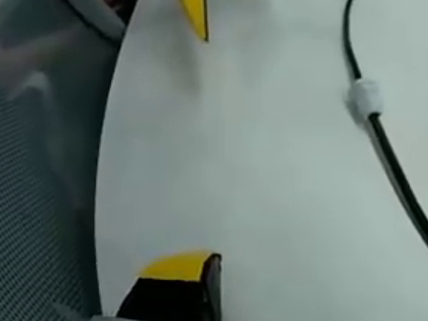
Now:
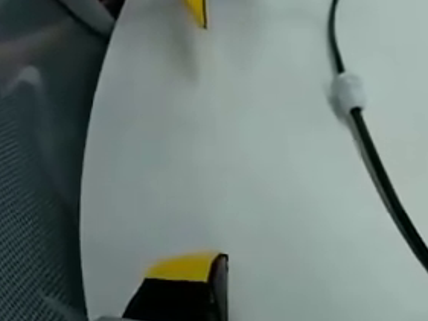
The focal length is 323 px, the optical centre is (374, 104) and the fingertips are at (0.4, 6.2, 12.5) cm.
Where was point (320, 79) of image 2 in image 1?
[337, 85]
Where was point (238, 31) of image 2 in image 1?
[247, 39]
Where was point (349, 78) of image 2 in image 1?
[366, 83]
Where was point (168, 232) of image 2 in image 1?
[177, 237]
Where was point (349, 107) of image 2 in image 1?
[367, 112]
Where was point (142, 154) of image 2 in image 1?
[154, 161]
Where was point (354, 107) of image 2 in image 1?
[371, 112]
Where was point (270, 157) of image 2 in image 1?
[287, 163]
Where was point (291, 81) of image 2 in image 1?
[307, 87]
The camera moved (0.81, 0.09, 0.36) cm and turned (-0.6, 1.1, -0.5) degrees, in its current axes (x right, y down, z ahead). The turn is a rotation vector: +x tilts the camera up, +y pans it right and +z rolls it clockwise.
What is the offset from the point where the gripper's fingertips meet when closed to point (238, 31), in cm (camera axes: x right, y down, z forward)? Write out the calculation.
Match in image 1: (247, 39)
Lens distortion: too large to triangulate
Depth: about 29.9 cm
Right of the camera: about -13.7 cm
Down from the camera: about -7.4 cm
Offset = (right, down, depth) - fingertips = (-13.7, -7.4, 29.9) - (0.4, 6.2, 12.5) = (-14.1, -13.6, 17.4) cm
Between the fingers? no
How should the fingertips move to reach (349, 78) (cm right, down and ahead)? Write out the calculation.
Match in image 1: (366, 83)
Lens distortion: small
Corrected for the turn = (366, 83) rotated by (0.6, -1.1, 0.5) degrees = (360, 79)
Shift in x = 360 - 349 = 11 px
Pixels from centre = 360 - 374 = -14 px
Depth = (focal length * move right - pixels from centre * move ahead) / shift = (323 * 0.81 - (-14) * 0.36) / 11 = (261.63 - (-5.04)) / 11 = 266.67 / 11 = 24.2 cm
Right of the camera = (x - centre x) * depth / focal length = (349 - 374) * 24.2 / 323 = -1.9 cm
Down from the camera = (y - centre y) * depth / focal length = (78 - 104) * 24.2 / 323 = -1.9 cm
Offset = (right, down, depth) - fingertips = (-1.9, -1.9, 24.2) - (0.4, 6.2, 12.5) = (-2.3, -8.1, 11.7) cm
Between the fingers? no
